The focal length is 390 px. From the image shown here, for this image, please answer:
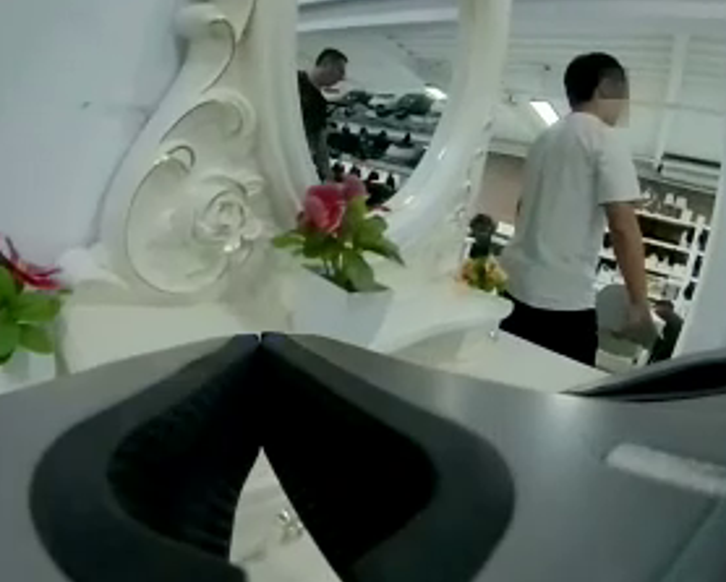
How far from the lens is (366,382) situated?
0.280 ft

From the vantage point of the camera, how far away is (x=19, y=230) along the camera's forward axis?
227mm

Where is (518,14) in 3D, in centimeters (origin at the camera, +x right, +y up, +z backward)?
(142.1, 212.9, -271.3)

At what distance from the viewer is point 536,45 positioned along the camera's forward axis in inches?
122.66

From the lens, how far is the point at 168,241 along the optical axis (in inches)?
11.97

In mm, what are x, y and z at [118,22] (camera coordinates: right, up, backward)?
(-184, 196, -211)

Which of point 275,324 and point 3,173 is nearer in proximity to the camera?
point 3,173

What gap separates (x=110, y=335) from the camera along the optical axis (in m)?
0.259

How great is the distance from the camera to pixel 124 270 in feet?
0.913

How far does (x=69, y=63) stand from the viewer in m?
0.200

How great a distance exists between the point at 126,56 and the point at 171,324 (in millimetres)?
226

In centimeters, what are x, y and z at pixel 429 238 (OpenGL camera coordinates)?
(11.0, 8.2, -66.4)

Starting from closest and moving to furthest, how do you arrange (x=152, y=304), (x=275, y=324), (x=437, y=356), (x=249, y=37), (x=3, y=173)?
(x=3, y=173) → (x=249, y=37) → (x=152, y=304) → (x=275, y=324) → (x=437, y=356)

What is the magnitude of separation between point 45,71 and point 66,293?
17.0 centimetres

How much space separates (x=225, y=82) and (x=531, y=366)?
0.706 metres

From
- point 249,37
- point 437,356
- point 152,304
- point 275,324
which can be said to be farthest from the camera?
point 437,356

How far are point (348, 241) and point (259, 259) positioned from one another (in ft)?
0.350

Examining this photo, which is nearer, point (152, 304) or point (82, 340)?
point (82, 340)

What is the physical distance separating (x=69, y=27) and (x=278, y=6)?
0.577 feet

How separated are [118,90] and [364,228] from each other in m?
0.236

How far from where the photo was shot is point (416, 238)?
2.037 ft

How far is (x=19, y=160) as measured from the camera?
0.205 m

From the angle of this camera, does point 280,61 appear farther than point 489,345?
No
